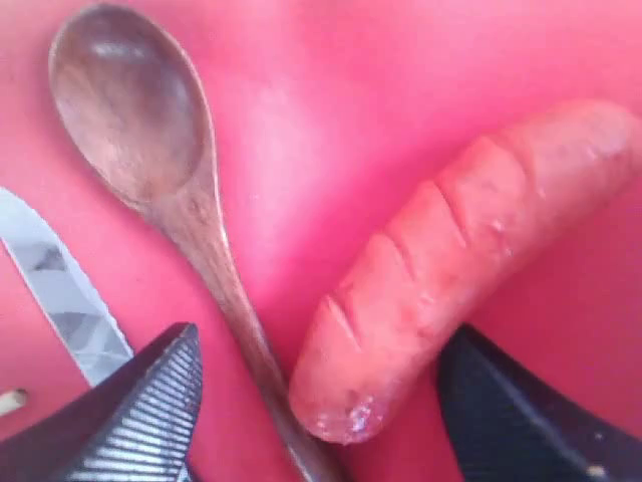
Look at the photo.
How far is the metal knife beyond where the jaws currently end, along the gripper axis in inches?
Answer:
1.0 inches
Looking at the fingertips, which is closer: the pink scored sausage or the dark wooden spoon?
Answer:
The pink scored sausage
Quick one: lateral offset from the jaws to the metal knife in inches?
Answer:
Left: 2.9 inches
